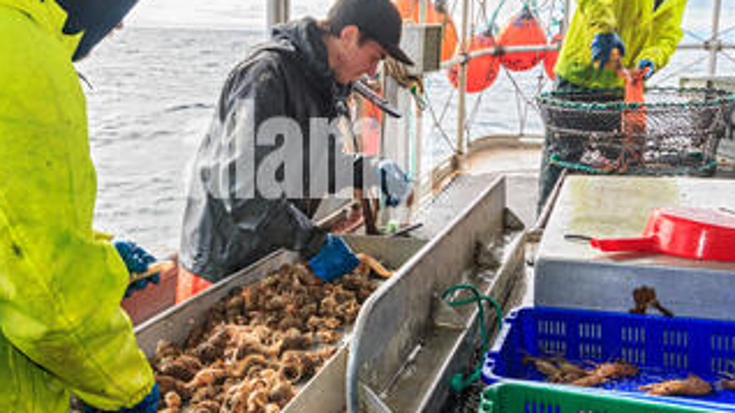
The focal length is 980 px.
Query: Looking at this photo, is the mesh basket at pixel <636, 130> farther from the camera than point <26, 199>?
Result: yes
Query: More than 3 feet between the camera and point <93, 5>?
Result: yes
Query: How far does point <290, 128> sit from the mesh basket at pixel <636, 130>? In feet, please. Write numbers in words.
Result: four feet
